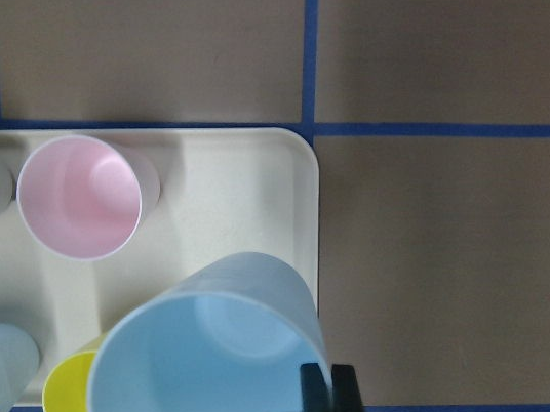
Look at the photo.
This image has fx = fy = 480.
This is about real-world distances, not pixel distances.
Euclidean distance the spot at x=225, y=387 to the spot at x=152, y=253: 202 millimeters.
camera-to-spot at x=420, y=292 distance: 390 millimeters.
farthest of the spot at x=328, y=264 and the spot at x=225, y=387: The spot at x=328, y=264.
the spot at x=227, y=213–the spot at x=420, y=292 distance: 172 millimeters.
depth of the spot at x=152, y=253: 388 millimeters.
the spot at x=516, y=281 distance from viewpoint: 386 millimeters.
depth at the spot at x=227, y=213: 382 millimeters.
